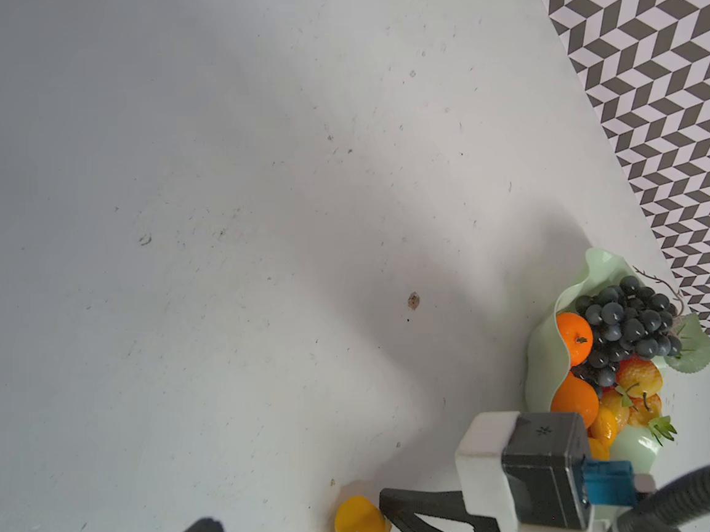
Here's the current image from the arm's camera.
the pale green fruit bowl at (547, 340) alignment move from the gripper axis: 11.5 centimetres right; 9.6 centimetres down.
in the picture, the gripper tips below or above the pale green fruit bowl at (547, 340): Below.
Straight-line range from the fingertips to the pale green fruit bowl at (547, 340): 26.6 centimetres.
